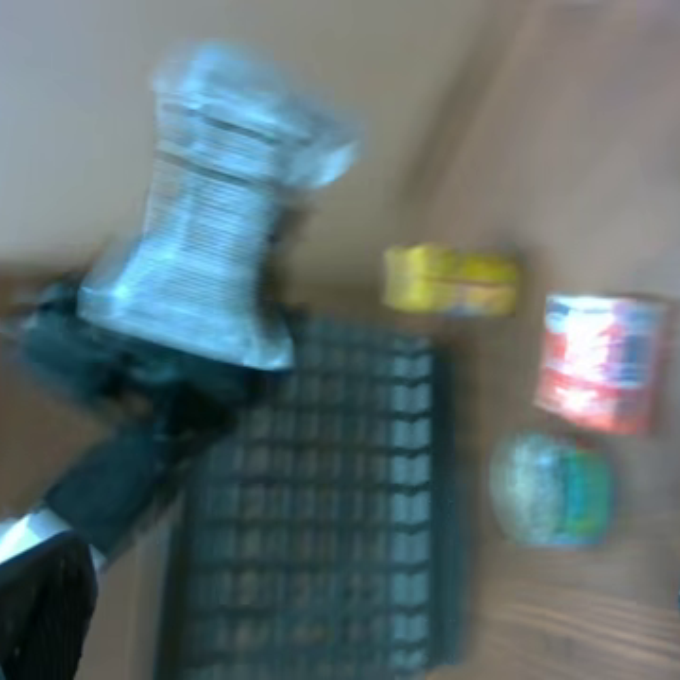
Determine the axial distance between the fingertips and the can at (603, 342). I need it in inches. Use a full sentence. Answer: Depth-wise, along the approach, the can at (603, 342) lies in front of the fingers by 8.8 inches.
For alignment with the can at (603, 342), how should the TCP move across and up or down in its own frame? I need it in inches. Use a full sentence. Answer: To line the gripper up with the can at (603, 342) in its own frame, it should move 4.4 inches to the right and 2.6 inches down.
